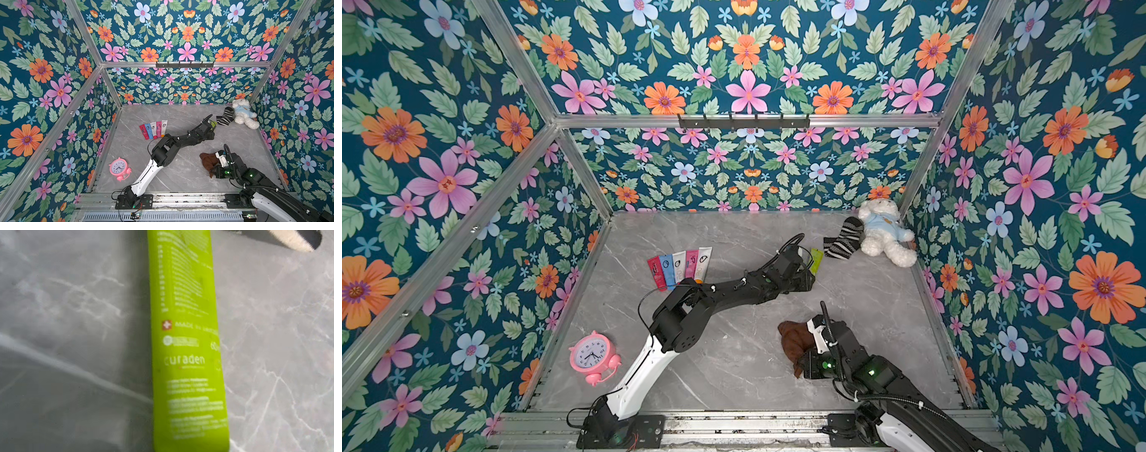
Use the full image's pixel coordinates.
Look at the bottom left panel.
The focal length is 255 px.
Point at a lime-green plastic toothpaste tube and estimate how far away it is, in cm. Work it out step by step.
Position in the image: (187, 340)
Endpoints: (152, 342), (219, 339)
Apparent span = sqrt((219 - 152)**2 + (342 - 339)**2) = 67 px
Physical span ~ 2.8 cm
Depth = focal length * physical span / apparent span = 255 * 2.8 / 67 = 10.7 cm
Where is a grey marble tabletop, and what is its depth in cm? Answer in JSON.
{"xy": [2, 262], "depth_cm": 9.1}
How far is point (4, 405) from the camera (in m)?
0.083
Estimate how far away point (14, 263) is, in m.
0.093
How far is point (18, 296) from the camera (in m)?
0.091
